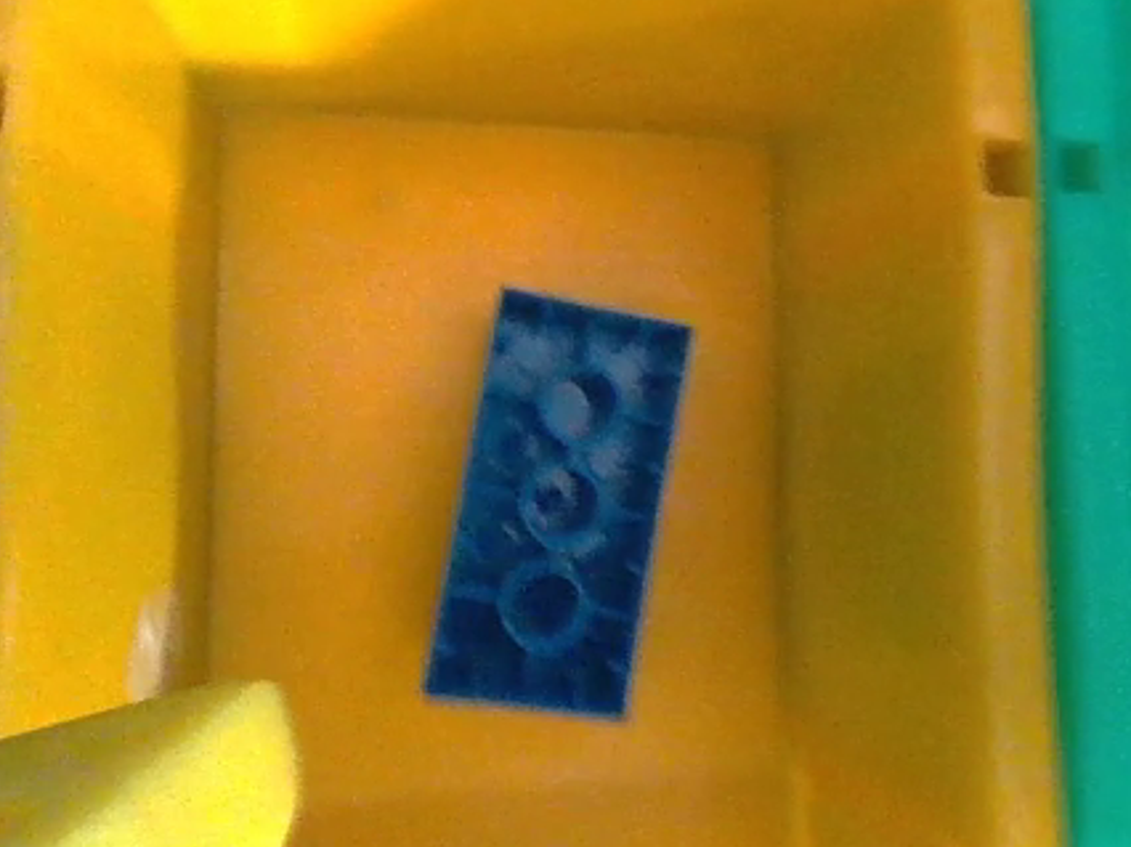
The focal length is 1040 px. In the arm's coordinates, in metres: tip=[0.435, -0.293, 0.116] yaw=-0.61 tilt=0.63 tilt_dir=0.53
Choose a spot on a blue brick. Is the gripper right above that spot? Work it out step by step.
Blue brick: at (558, 503)
Going straight down, the gripper lands at: (600, 620)
Offset right in the picture ≈ -0.007 m
Offset up in the picture ≈ 0.018 m
Picture right, in the arm's axes = (cos(yaw), sin(yaw)) = (cos(-0.61), sin(-0.61)) = (0.820, -0.573)
Picture up, in the arm's axes = (-sin(yaw), cos(yaw)) = (0.573, 0.820)
Move = offset right × picture right + offset up × picture up = -0.007 × (0.820, -0.573) + 0.018 × (0.573, 0.820) = (0.005, 0.019) m
Target = tip + move = (0.435, -0.293) + (0.005, 0.019) = (0.440, -0.274) m
Length of the move = √(0.005² + 0.019²) = 0.01965 m
Lined up (within 0.02 m)? 0.01965 < 0.02, so yes
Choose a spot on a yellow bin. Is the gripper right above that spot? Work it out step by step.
Yellow bin: at (27, 256)
Going straight down, the gripper lands at: (600, 620)
Offset right in the picture ≈ -0.065 m
Offset up in the picture ≈ 0.045 m
Picture right, in the arm's axes = (cos(yaw), sin(yaw)) = (cos(-0.61), sin(-0.61)) = (0.820, -0.573)
Picture up, in the arm's axes = (-sin(yaw), cos(yaw)) = (0.573, 0.820)
Move = offset right × picture right + offset up × picture up = -0.065 × (0.820, -0.573) + 0.045 × (0.573, 0.820) = (-0.028, 0.074) m
Target = tip + move = (0.435, -0.293) + (-0.028, 0.074) = (0.407, -0.219) m
Length of the move = √((-0.028)² + 0.074²) = 0.079 m
Lined up (within 0.02 m)? 0.079 ≥ 0.02, so no
